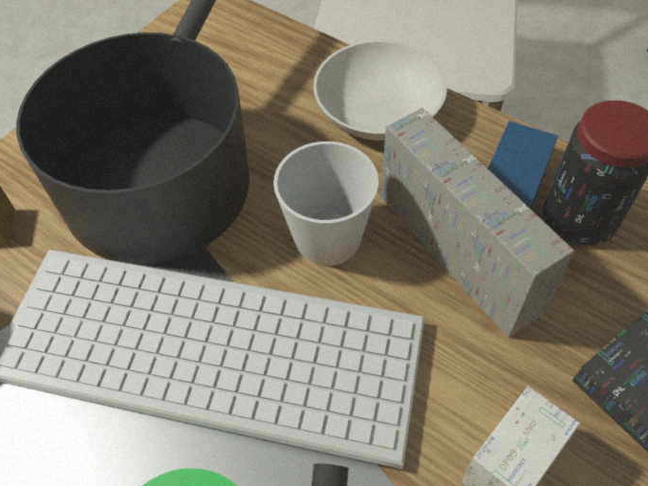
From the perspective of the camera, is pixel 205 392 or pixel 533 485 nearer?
pixel 533 485

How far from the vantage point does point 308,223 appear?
58.1 cm

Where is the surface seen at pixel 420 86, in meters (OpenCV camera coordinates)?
(0.106, -0.172, 0.766)

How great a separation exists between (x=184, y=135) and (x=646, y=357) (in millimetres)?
491

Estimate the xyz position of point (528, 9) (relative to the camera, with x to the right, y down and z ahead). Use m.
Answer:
(0.661, -0.757, 2.256)

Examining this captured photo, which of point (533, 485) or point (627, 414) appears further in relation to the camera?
point (627, 414)

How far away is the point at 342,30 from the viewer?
1526 millimetres

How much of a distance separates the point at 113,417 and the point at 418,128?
1.172 ft

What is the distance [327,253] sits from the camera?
0.629 meters

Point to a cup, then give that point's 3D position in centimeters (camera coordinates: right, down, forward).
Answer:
(326, 195), at (0.2, -4.6, 66.9)

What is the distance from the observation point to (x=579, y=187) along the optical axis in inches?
23.66

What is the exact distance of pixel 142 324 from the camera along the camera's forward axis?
604 mm

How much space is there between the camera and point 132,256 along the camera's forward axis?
2.122ft

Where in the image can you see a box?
[523, 160]

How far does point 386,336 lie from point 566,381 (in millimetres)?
152

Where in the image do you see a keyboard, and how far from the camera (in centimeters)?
[217, 355], 58.6 centimeters

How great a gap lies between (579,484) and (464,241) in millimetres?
206

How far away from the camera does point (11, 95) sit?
2094mm

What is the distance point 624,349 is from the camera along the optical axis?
0.572 m
